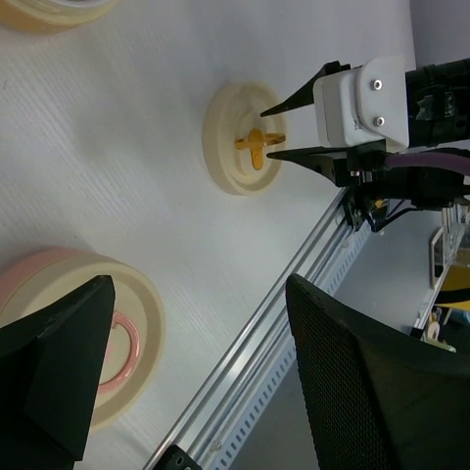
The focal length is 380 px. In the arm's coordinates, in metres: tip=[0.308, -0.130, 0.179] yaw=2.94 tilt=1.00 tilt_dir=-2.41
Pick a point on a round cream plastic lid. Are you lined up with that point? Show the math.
Round cream plastic lid: pixel (233, 115)
Where the gripper would land if lowered straight down: (40, 240)
Error right in the image ~ 0.191 m
Error up in the image ~ 0.106 m
Image right, in the arm's axes = (cos(yaw), sin(yaw)) = (cos(2.94), sin(2.94)) = (-0.980, 0.200)
Image up, in the arm's axes = (-sin(yaw), cos(yaw)) = (-0.200, -0.980)
Move = error right * image right + error up * image up = 0.191 * (-0.980, 0.200) + 0.106 * (-0.200, -0.980) = (-0.208, -0.066) m
Target = tip + move = (0.308, -0.130) + (-0.208, -0.066) = (0.100, -0.196) m
Length of the move = sqrt((-0.208)**2 + (-0.066)**2) = 0.218 m
Lined up (within 0.02 m)? 0.218 >= 0.02, so no
